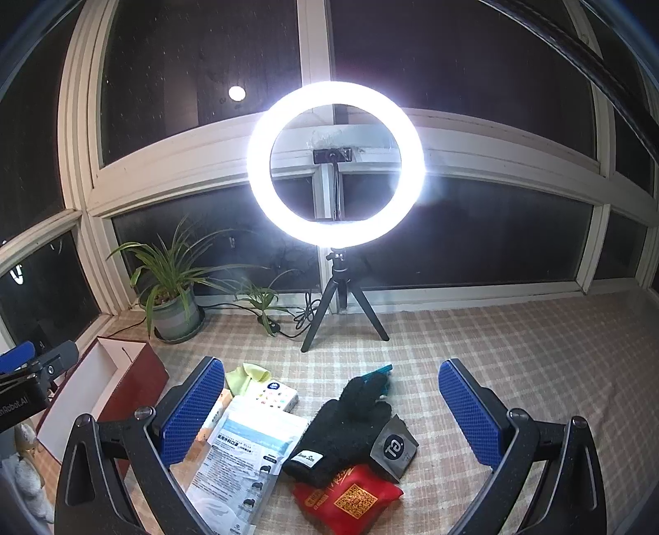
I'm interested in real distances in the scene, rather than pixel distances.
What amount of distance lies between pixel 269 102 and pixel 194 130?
16.9cm

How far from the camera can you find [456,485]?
0.234 metres

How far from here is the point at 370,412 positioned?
32.7cm

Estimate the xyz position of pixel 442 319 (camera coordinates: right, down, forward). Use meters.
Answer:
(0.266, 0.082, 0.560)

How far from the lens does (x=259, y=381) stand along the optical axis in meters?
0.428

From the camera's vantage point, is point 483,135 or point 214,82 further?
point 483,135

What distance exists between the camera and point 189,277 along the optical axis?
51.3 centimetres

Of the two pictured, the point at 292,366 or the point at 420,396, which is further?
the point at 292,366

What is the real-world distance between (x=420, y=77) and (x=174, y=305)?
726 millimetres

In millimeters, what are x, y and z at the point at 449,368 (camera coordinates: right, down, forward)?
(52, 37, 98)

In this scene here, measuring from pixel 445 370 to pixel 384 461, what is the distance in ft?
0.820

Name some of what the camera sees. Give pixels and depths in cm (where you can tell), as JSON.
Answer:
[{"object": "black glove", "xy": [342, 432], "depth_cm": 30.5}, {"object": "red pouch", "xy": [350, 495], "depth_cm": 21.6}, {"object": "lit ring light", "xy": [336, 165]}, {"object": "grey sachet", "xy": [393, 444], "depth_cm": 28.4}]

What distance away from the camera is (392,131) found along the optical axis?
30.4 centimetres

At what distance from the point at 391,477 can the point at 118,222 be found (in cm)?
90.5

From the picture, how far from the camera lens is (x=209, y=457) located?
0.886ft

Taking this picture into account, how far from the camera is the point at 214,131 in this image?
40.7cm

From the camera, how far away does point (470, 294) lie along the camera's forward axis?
2.025 feet

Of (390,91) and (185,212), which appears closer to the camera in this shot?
(390,91)
